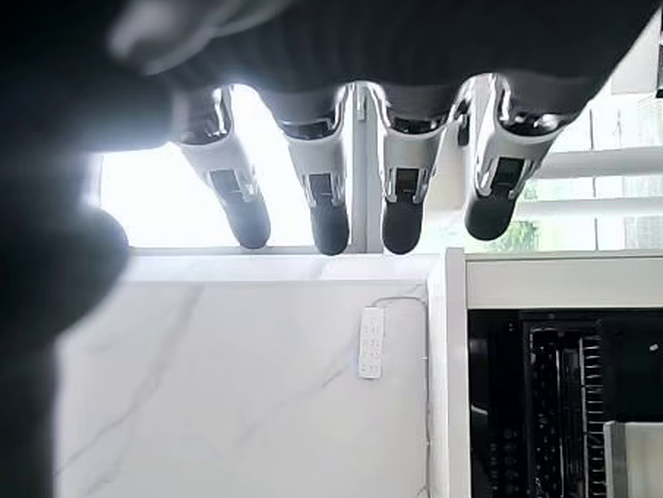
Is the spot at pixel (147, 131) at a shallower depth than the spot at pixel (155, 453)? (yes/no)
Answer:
yes
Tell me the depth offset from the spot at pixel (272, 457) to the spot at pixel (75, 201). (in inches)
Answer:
-27.6 inches
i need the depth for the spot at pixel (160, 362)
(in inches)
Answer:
31.5 inches
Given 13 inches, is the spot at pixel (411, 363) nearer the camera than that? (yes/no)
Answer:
no
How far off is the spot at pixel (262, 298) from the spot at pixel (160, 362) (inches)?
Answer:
8.1 inches
